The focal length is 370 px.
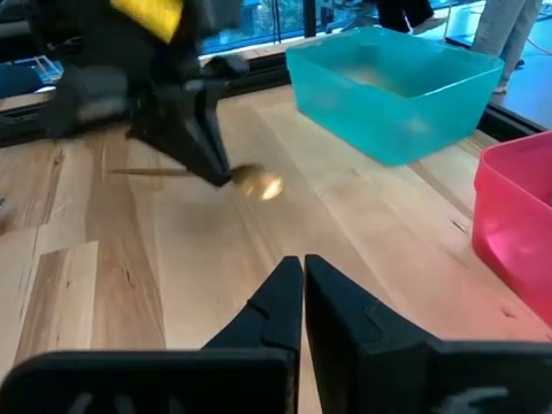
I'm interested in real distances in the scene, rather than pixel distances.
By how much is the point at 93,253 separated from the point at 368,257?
0.20 metres

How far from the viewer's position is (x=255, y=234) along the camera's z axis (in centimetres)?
28.2

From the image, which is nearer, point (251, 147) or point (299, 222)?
point (299, 222)

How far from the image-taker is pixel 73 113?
0.667 feet

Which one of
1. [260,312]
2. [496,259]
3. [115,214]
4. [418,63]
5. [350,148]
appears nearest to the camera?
[260,312]

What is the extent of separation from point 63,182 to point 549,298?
0.39 meters

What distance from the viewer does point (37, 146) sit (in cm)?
42.8

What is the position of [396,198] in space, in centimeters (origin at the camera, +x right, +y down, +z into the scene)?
(9.5, -0.7, 30.1)

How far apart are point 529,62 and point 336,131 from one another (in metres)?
2.98

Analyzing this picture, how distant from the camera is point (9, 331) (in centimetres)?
22.9

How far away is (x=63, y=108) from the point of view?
0.20 m

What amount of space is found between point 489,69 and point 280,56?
29.1 centimetres

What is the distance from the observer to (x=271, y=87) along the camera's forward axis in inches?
19.76

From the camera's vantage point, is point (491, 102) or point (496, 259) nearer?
point (496, 259)

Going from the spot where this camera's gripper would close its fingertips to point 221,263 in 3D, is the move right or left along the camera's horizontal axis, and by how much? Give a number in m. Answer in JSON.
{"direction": "left", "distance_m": 0.046}

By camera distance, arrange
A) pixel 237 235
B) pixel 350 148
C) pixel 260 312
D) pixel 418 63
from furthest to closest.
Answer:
1. pixel 418 63
2. pixel 350 148
3. pixel 237 235
4. pixel 260 312

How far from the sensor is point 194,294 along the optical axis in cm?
24.2

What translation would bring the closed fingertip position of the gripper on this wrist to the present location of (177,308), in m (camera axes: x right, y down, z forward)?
(-0.070, 0.045, 0.125)

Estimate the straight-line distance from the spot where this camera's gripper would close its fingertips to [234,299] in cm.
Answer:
13.8

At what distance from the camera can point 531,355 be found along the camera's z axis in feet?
0.12

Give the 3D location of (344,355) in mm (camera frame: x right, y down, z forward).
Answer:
(12, 26, 66)

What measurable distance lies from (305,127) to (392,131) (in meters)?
0.12

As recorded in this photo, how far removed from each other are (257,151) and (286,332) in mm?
323

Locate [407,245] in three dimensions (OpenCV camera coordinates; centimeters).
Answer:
(9.1, 2.7, 26.1)

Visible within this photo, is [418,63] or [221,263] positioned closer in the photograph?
[221,263]

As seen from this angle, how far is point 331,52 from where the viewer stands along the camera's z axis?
0.45 metres

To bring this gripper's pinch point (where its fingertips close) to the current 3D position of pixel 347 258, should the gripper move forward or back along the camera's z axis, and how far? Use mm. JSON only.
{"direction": "forward", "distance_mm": 147}
